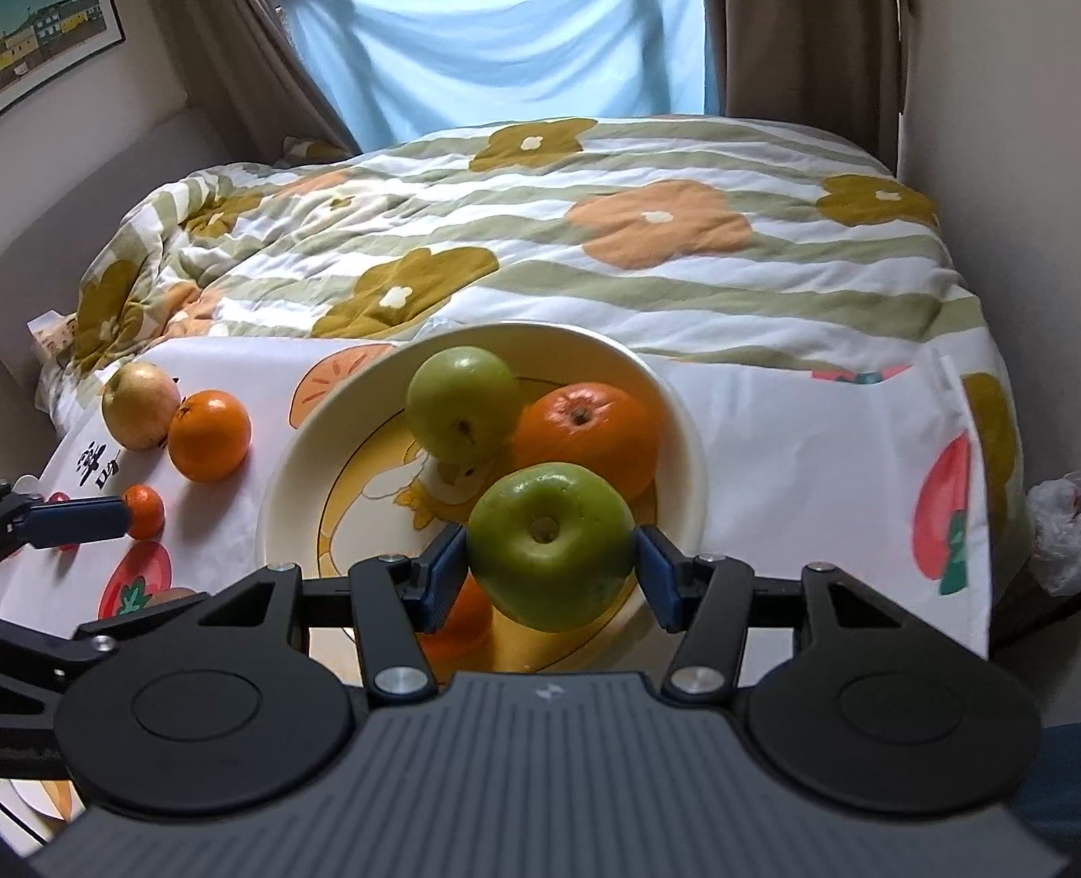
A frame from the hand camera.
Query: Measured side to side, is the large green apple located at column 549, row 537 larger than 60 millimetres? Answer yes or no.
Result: No.
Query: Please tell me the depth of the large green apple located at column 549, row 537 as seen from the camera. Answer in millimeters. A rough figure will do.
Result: About 126 millimetres.
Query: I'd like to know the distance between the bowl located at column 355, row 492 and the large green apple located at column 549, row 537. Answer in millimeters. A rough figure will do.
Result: Around 153 millimetres.
